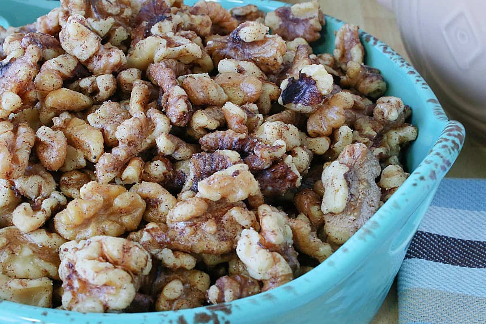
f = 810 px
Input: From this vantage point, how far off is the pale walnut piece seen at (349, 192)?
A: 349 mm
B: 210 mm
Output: B: 210 mm
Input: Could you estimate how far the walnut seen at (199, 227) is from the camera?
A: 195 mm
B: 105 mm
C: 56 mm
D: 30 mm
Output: A: 195 mm
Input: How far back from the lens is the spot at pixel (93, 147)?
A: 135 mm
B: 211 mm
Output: B: 211 mm
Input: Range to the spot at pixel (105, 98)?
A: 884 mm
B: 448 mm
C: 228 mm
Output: C: 228 mm
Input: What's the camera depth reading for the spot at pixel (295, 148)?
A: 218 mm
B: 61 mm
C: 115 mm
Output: A: 218 mm
